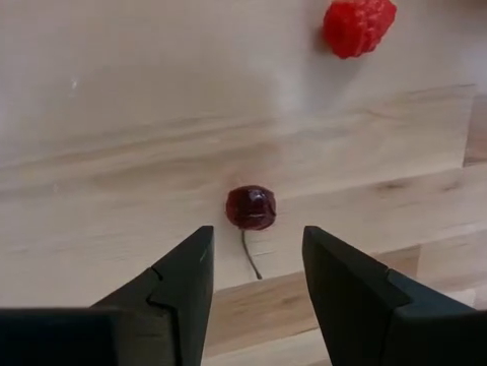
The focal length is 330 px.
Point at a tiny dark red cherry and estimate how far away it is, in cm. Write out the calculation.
Location: (253, 206)
Edges: (225, 207), (275, 207)
Span in pixels = 275 − 225 = 50 px
True span ≈ 2.2 cm
Depth = focal length × true span / span in pixels = 330 × 2.2 / 50 = 14.5 cm
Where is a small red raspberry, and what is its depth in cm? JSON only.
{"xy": [358, 24], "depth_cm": 11.9}
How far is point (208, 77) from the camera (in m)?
0.127
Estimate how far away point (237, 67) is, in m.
0.129
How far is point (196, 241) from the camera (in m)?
0.091
